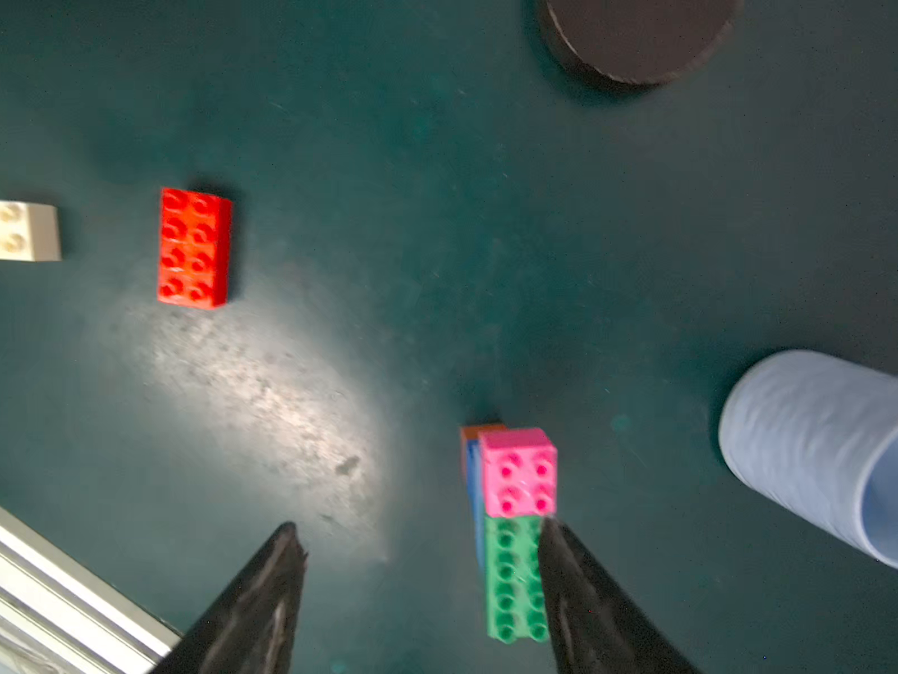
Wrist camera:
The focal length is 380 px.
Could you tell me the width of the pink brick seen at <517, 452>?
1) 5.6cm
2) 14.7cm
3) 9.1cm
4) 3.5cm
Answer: 4) 3.5cm
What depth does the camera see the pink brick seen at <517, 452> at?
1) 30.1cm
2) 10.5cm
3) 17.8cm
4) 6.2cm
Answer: 3) 17.8cm
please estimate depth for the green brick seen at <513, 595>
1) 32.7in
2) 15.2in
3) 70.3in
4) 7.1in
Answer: 4) 7.1in
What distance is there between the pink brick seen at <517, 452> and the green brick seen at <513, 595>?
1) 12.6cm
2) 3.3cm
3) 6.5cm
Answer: 3) 6.5cm
